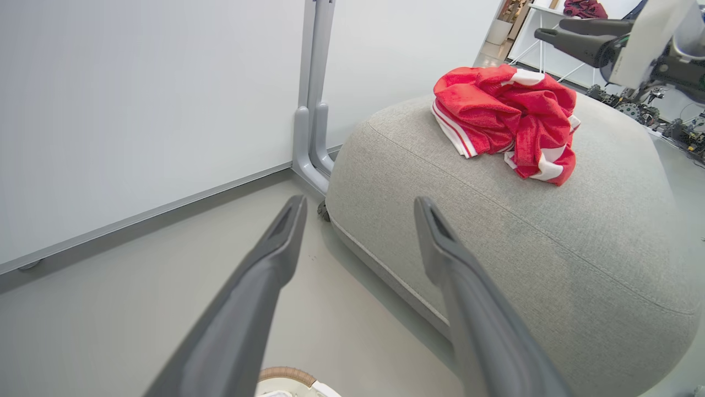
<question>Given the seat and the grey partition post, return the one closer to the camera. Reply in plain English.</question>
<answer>Going with the seat.</answer>
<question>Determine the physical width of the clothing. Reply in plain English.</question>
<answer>It measures about 117 mm.</answer>
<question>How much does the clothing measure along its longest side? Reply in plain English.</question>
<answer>Around 198 mm long.</answer>
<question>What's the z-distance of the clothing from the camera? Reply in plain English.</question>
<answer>Roughly 360 mm from the viewpoint.</answer>
